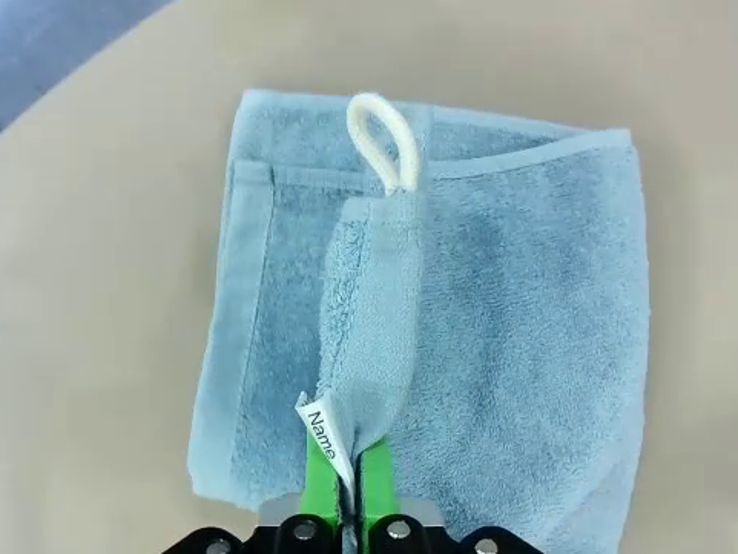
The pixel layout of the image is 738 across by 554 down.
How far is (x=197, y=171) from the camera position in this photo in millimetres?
238

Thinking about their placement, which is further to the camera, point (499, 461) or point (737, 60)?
point (737, 60)

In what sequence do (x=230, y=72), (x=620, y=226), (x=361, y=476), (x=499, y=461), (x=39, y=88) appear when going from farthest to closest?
(x=39, y=88), (x=230, y=72), (x=620, y=226), (x=499, y=461), (x=361, y=476)

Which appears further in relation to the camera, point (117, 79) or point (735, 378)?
point (117, 79)

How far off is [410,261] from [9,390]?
237mm

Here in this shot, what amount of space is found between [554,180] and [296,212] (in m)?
0.107

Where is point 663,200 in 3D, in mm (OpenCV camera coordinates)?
(129, -34, 219)

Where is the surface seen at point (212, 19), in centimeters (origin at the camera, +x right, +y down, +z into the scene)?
(-7.2, -12.3, 23.7)

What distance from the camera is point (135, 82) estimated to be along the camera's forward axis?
241 millimetres

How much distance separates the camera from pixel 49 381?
0.810 ft

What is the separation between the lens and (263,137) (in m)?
0.231

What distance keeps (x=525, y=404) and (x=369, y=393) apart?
81mm

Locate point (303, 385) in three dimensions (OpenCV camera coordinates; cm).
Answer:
(-2.7, 4.5, 22.7)

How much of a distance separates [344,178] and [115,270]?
115 mm

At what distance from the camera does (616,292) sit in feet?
0.683

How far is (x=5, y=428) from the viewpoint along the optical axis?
9.87 inches

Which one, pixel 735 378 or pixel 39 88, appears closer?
pixel 735 378

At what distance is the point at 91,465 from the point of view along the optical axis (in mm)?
245

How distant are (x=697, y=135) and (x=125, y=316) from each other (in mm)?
276

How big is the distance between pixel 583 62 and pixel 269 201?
0.495ft

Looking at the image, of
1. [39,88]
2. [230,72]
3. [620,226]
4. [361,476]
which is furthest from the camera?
[39,88]

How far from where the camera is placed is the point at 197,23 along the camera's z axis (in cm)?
23.8

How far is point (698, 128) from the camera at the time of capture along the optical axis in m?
0.216
